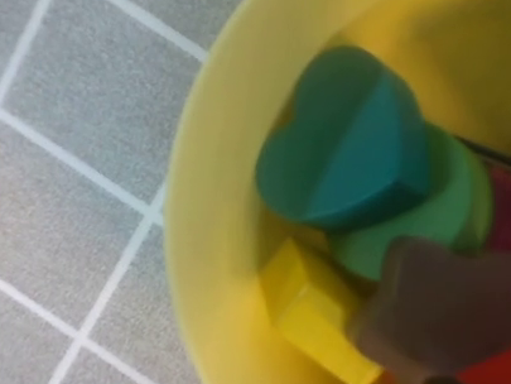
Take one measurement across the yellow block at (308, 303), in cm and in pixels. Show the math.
Actual size ≈ 3.2 cm
Edges: (266, 263), (381, 373)
Size in pixels = sqrt((381 - 266)^2 + (373 - 263)^2) = 159 px
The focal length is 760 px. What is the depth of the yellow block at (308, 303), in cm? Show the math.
Depth = focal length * actual size / size in pixels = 760 * 3.2 / 159 = 15.3 cm
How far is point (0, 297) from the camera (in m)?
0.202
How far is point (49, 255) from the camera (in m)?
0.196
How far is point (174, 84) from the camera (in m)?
0.180
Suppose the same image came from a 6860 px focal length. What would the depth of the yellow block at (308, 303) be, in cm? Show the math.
Depth = focal length * actual size / size in pixels = 6860 * 3.2 / 159 = 138.1 cm
